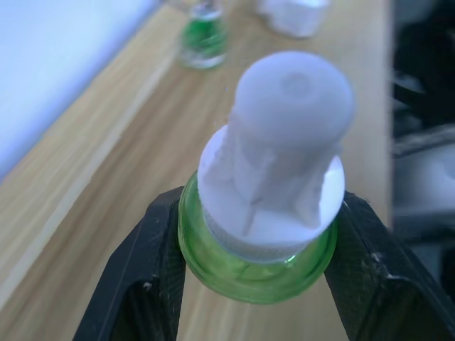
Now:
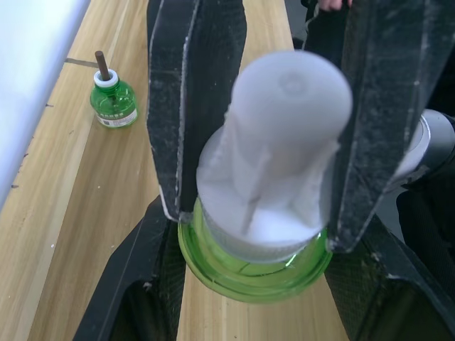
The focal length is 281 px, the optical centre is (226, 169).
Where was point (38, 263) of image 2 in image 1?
[89, 154]
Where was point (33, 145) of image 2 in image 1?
[117, 55]
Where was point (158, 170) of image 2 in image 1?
moved
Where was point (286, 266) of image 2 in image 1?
moved
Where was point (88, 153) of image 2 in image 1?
[164, 78]
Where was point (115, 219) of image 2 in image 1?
[173, 141]
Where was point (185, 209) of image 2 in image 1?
on the gripper
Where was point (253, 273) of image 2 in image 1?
moved
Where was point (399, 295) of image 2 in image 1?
on the gripper
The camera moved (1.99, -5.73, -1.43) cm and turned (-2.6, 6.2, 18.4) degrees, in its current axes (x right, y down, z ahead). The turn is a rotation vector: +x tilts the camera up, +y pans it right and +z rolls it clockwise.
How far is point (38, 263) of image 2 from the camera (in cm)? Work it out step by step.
Match in image 1: (89, 154)
Lens distortion: small
With the camera's turn undone = (89, 154) rotated by (2.6, -6.2, -18.4) degrees = (50, 192)
Disparity in y = 192 − 263 = -71 px
Pixels from centre = 192 − 169 = 23 px
Depth = (focal length × move down − pixels from centre × move ahead) ÷ disparity = (281 × (-5.73) − 23 × (-1.43)) ÷ (-71) = (-1610.13 − (-32.89)) ÷ (-71) = -1577.24 ÷ (-71) = 22.2 cm
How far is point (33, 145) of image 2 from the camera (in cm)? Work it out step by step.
Match in image 1: (117, 55)
Lens distortion: small
With the camera's turn undone = (117, 55) rotated by (2.6, -6.2, -18.4) degrees = (43, 82)
Disparity in y = 82 − 145 = -63 px
Pixels from centre = 82 − 169 = -87 px
Depth = (focal length × move down − pixels from centre × move ahead) ÷ disparity = (281 × (-5.73) − (-87) × (-1.43)) ÷ (-63) = (-1610.13 − 124.41) ÷ (-63) = -1734.54 ÷ (-63) = 27.5 cm
